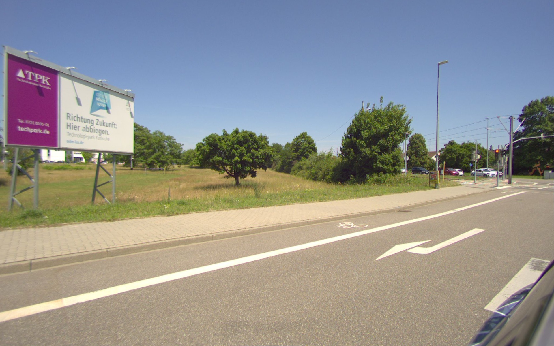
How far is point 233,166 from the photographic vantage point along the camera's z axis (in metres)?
30.1

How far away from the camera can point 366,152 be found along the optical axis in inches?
1410

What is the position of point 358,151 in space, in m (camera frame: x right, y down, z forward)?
(12.18, -2.57, 41.05)

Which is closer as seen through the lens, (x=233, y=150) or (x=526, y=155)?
(x=233, y=150)

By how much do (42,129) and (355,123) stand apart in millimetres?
34304

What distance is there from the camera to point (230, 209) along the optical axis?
924 cm

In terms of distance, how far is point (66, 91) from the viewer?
1473 centimetres

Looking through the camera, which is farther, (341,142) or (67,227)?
(341,142)

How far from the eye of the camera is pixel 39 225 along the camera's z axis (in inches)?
247

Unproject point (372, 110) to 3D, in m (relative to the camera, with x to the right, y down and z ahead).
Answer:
(14.10, -8.14, 40.93)

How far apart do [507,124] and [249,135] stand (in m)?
28.5

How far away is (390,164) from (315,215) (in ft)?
90.8

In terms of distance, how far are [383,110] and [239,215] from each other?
3679cm

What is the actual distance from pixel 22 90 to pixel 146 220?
10.5 metres

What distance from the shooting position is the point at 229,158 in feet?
101

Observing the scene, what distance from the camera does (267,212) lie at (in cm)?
895

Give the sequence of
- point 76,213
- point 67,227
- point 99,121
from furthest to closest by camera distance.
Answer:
point 99,121 → point 76,213 → point 67,227

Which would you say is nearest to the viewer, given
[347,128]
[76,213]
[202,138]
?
[76,213]

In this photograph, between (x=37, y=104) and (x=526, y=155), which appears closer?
(x=37, y=104)

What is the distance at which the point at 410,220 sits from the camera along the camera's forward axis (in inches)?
345

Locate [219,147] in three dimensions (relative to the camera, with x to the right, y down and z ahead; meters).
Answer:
(-5.58, -2.18, 29.63)

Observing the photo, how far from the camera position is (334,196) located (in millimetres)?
13463

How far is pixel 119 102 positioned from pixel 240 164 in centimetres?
1383
